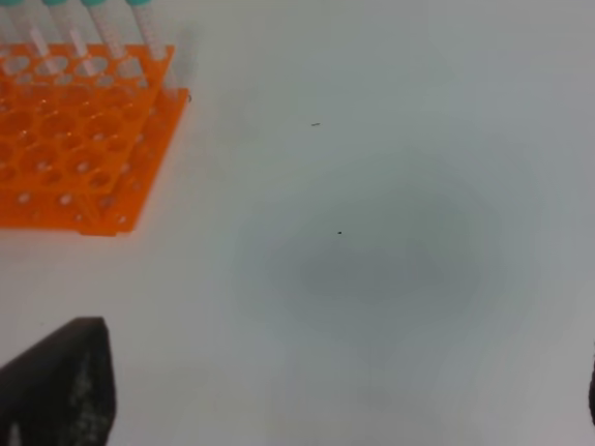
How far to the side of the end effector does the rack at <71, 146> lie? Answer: left 20.2 cm
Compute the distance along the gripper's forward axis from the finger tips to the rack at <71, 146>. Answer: approximately 36.8 cm
